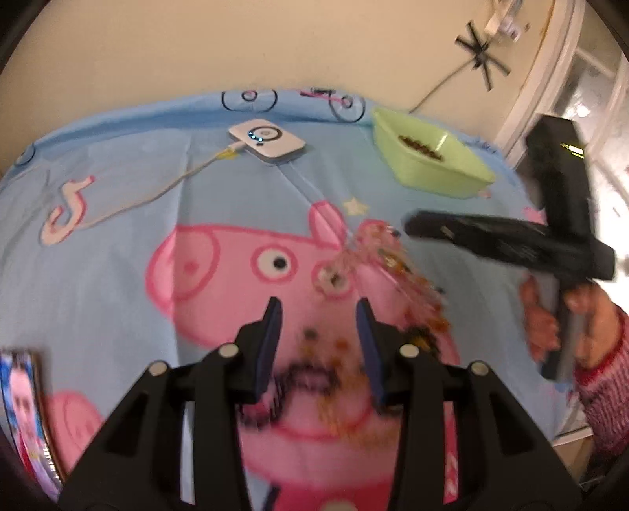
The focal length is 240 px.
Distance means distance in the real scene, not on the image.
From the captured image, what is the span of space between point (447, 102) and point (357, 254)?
468 mm

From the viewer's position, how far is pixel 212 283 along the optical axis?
15.5cm

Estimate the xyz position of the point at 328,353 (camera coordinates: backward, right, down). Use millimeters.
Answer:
(-144, 7, 66)

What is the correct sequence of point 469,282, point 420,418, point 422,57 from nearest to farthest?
point 420,418 < point 469,282 < point 422,57

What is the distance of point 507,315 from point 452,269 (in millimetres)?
88

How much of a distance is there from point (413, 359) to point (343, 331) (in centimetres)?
8.7

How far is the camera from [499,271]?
231mm

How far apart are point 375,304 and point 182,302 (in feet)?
0.449

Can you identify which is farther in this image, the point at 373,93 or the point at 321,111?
the point at 373,93

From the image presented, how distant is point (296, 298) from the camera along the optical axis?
0.536 ft

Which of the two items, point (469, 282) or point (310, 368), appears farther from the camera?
point (469, 282)

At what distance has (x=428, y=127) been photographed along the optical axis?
0.358 meters

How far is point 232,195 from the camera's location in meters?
0.209

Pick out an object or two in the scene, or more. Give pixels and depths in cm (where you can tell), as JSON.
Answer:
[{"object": "blue cartoon-pig sheet", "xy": [157, 220], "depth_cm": 17.4}, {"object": "dark purple bead bracelet", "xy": [298, 377]}, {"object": "phone", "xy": [23, 408]}]

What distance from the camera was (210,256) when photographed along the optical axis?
16.7 cm

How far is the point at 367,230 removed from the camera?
8.57 inches

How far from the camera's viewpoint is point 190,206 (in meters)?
0.191

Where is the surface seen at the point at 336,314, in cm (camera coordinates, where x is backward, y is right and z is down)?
(-16.2, 1.3, 4.4)
